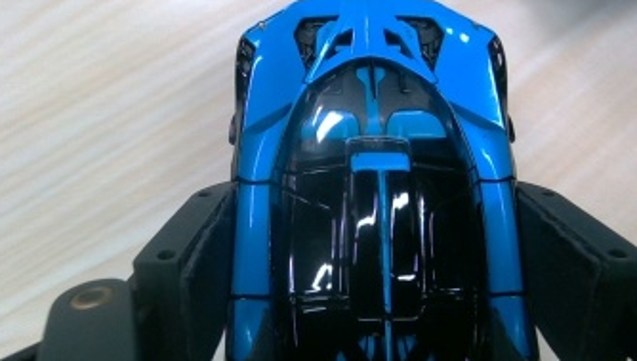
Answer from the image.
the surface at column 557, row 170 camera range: 5.7 in.
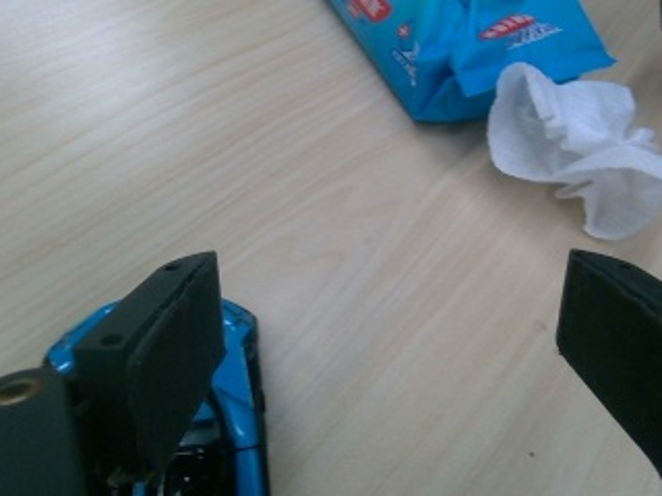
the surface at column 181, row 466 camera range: 5.2 in.
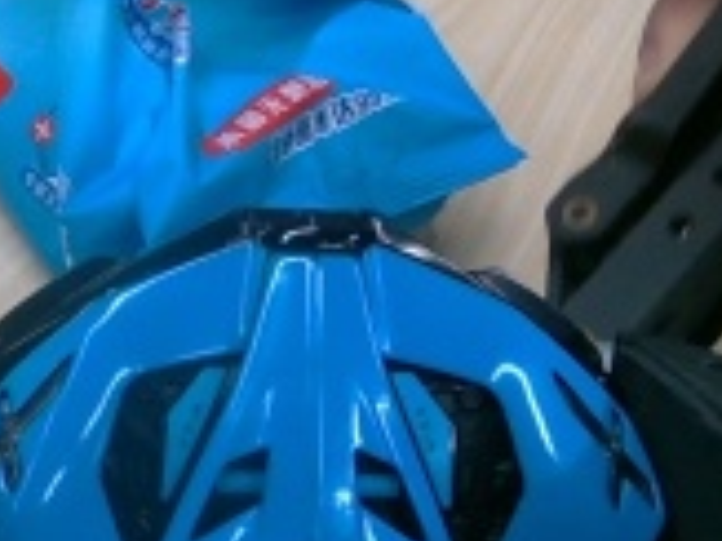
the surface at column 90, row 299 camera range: 3.3 in.
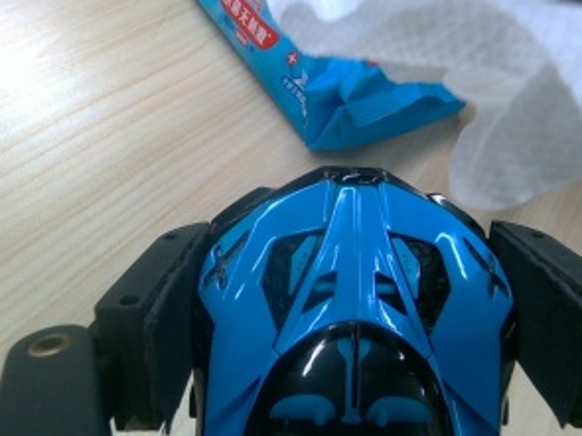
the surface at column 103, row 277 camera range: 7.0 in.
